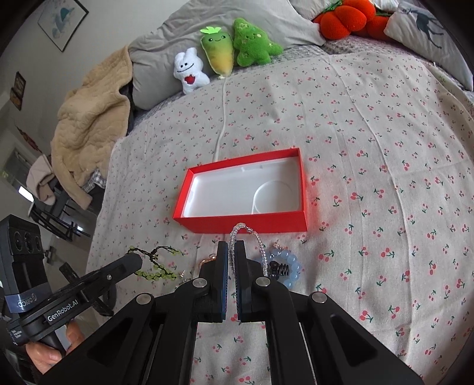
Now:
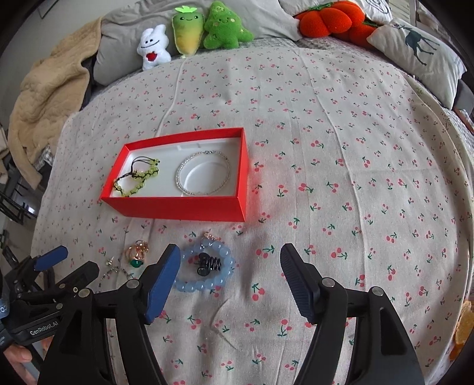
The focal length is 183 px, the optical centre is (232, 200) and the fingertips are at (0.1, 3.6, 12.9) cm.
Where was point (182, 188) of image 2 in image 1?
[251, 206]
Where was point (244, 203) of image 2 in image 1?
[306, 215]
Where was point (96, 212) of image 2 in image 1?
[164, 230]
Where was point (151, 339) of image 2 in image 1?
[222, 340]
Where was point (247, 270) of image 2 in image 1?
[312, 273]
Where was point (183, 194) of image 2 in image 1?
[253, 211]
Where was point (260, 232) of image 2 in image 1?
[322, 239]
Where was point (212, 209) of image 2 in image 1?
[279, 222]
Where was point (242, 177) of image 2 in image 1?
[304, 192]
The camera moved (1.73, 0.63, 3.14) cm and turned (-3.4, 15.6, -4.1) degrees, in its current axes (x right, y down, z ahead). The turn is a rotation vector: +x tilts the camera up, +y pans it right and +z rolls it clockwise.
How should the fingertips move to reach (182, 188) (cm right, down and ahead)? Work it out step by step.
Same point in image 1: (251, 206)
Lens distortion: too large to triangulate
Depth by eye ≈ 19.6 cm
Right of the camera ≈ -5.5 cm
Down from the camera ≈ -1.2 cm
Offset = (right, down, depth) - fingertips = (-5.5, -1.2, 19.6) - (0.1, 3.6, 12.9) = (-5.6, -4.8, 6.7) cm
If I closed now, would that point be between the fingertips? no
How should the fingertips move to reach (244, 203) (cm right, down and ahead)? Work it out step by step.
Same point in image 1: (306, 215)
Lens distortion: small
With the camera's turn undone = (306, 215) rotated by (3.4, -15.6, 4.1) degrees = (252, 207)
Shift in x = 252 - 244 = 8 px, too small to triangulate
Depth by eye ≈ 20.0 cm
Right of the camera = (x - centre x) × depth / focal length = (244 - 232) × 20.0 / 183 = 1.3 cm
Down from the camera = (y - centre y) × depth / focal length = (203 - 200) × 20.0 / 183 = 0.3 cm
Offset = (right, down, depth) - fingertips = (1.3, 0.3, 20.0) - (0.1, 3.6, 12.9) = (1.2, -3.3, 7.1) cm
If I closed now, would that point be between the fingertips? no
